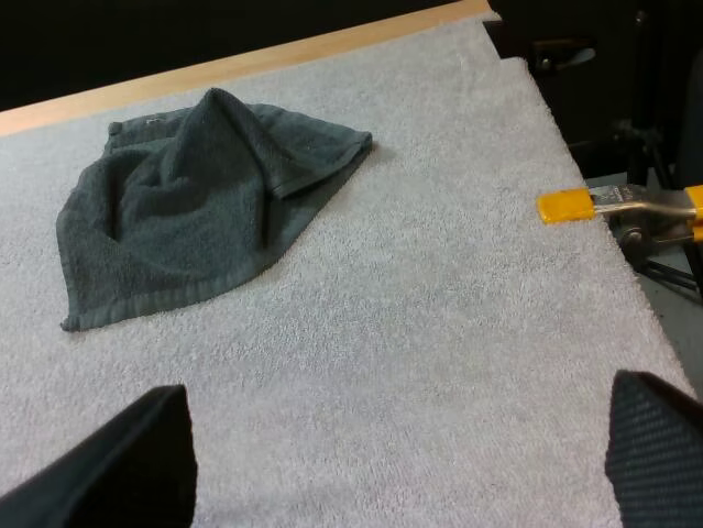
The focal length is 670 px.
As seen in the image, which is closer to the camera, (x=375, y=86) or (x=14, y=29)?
(x=375, y=86)

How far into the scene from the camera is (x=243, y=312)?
45.8 centimetres

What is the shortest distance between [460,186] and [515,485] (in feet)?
0.78

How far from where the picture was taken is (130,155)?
598mm

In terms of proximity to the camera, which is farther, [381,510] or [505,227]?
[505,227]

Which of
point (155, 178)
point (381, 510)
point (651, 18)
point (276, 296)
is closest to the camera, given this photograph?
point (381, 510)

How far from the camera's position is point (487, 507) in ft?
1.09

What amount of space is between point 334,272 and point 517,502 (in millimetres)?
200

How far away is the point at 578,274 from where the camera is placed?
421 millimetres

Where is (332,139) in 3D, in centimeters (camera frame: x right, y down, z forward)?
(-1.6, -10.6, 56.9)

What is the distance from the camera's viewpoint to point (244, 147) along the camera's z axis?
55.3 cm

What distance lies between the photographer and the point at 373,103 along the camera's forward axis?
599 mm

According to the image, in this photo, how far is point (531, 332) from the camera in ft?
1.31

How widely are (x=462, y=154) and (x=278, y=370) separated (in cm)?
22.9

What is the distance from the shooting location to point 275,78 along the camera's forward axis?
66.5 centimetres

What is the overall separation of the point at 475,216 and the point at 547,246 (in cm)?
5.8

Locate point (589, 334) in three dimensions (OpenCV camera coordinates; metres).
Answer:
(0.138, 0.041, 0.389)

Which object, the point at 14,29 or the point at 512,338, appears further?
the point at 14,29

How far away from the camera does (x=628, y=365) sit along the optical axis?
369 mm

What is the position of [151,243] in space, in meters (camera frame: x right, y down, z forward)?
(-0.154, -0.016, 0.520)

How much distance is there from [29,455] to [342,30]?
50.1 centimetres

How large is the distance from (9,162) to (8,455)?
1.149ft

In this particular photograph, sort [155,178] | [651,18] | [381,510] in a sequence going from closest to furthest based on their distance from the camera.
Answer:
[381,510]
[155,178]
[651,18]
